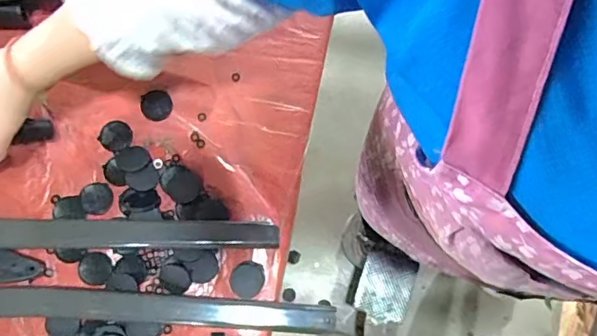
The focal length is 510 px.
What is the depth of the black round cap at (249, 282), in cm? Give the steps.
Edge pixels: (247, 260), (247, 299)
Physical size ≈ 4.0 cm
Apparent size = 299 - 260 = 39 px
Depth = focal length · physical size / apparent size = 510 · 4.0 / 39 = 52.3 cm
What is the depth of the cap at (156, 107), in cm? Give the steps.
Edge pixels: (140, 105), (173, 105)
Physical size ≈ 3.7 cm
Apparent size = 173 - 140 = 33 px
Depth = focal length · physical size / apparent size = 510 · 3.7 / 33 = 57.2 cm
